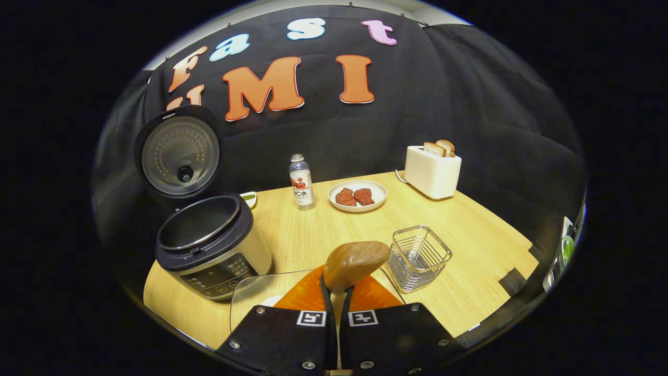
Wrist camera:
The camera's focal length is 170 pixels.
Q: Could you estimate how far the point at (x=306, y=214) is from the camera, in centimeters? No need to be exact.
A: Around 54 cm.
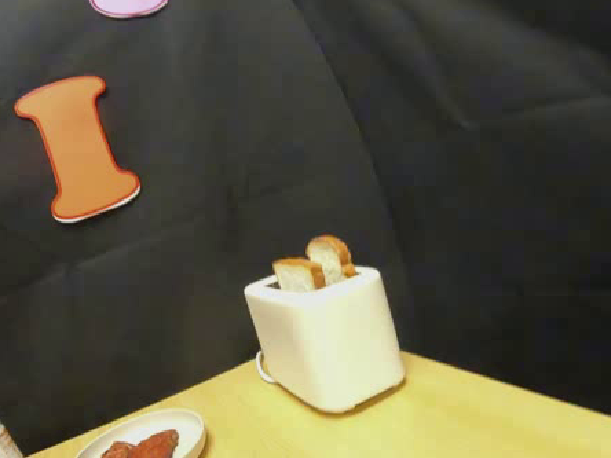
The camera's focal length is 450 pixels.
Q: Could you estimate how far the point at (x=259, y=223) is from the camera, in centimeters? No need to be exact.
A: Around 87 cm.
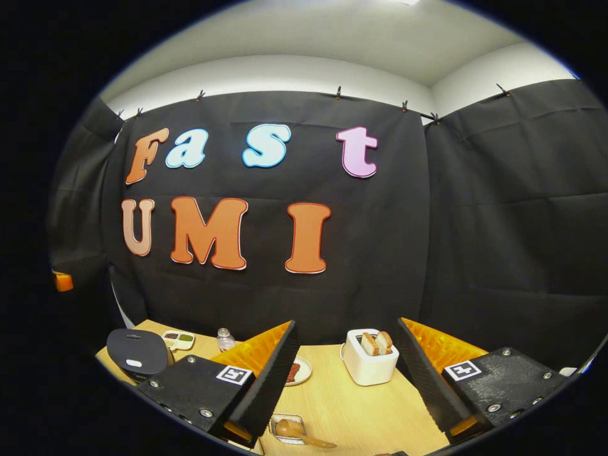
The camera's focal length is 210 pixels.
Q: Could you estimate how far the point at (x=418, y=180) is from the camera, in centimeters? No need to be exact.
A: Around 86 cm.
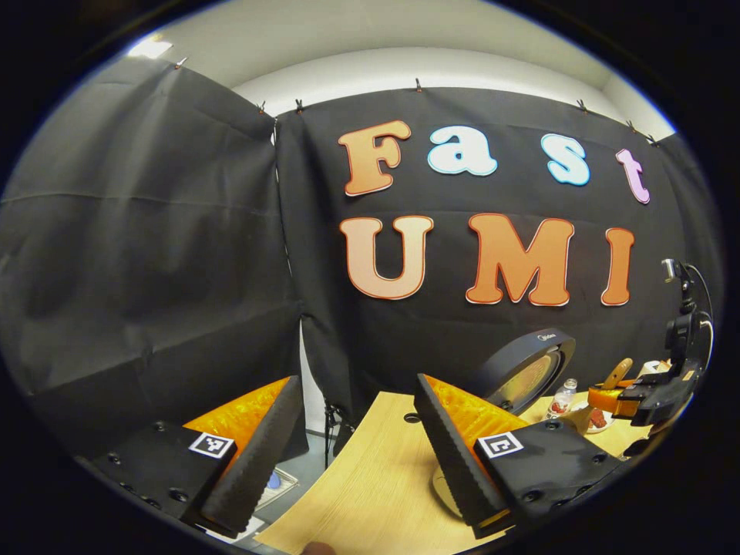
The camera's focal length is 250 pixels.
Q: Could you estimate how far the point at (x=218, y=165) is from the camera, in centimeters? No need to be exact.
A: Around 59 cm.
